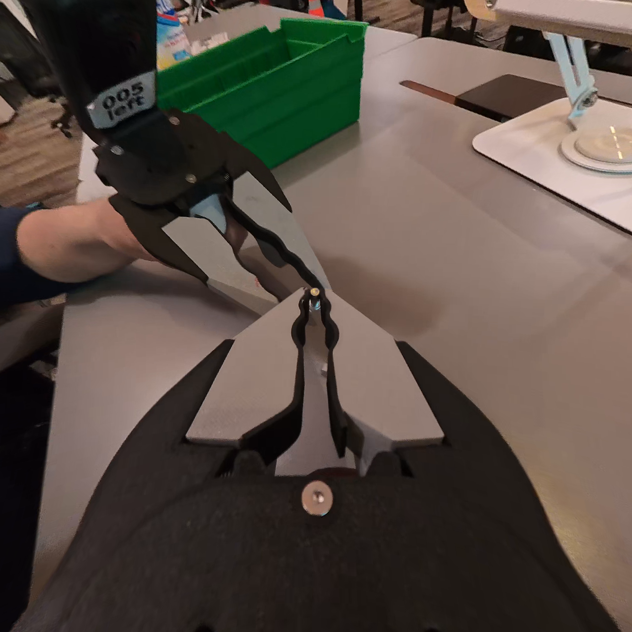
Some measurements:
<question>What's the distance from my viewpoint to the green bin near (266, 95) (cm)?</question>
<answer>approx. 31.3 cm</answer>
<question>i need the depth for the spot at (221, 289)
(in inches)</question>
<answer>approx. 6.4 in</answer>
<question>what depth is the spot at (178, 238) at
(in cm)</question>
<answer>approx. 16.0 cm</answer>
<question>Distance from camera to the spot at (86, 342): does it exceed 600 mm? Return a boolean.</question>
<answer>false</answer>
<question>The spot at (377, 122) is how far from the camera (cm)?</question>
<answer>approx. 40.3 cm</answer>
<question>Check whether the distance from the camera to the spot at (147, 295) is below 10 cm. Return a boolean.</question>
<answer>false</answer>
